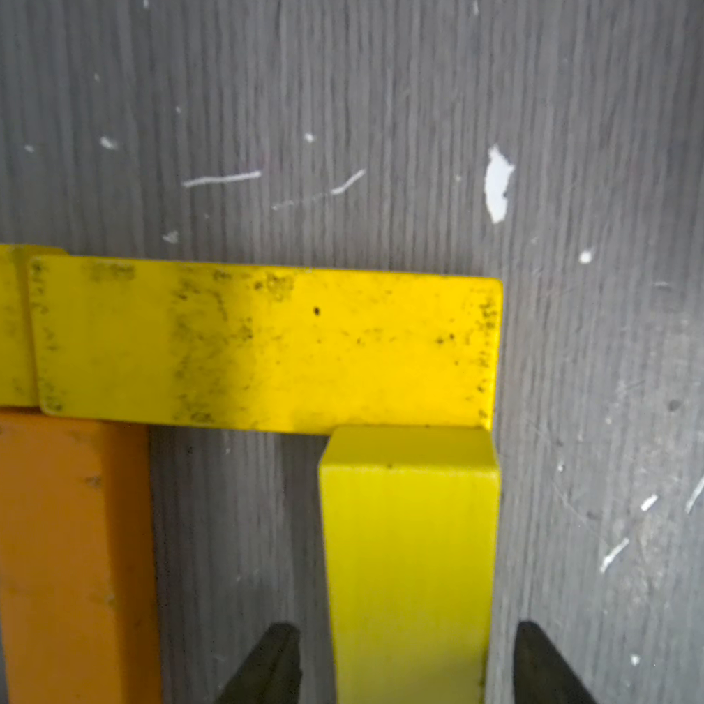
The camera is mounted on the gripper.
For a student exercise: find the displacement, in the gripper frame, from the fingertips to the yellow block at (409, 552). [m] Number only. Count right and down and forward as positive. [+0.002, -0.031, -0.005]
